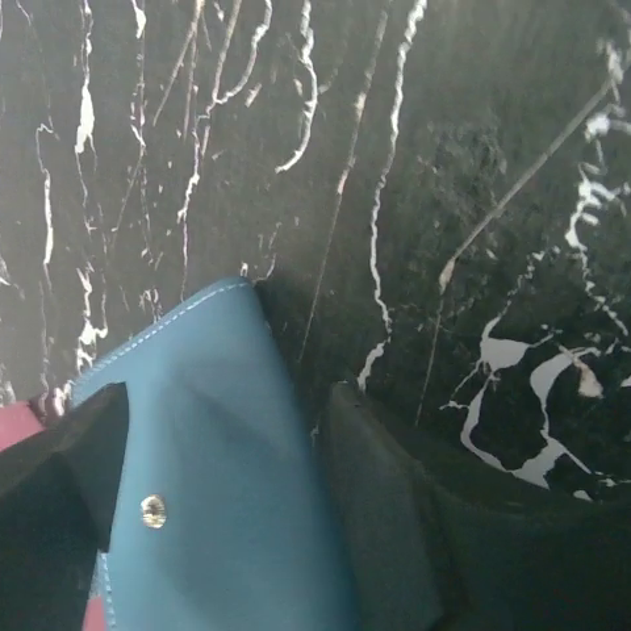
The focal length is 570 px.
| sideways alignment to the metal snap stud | left by 1.6 centimetres |
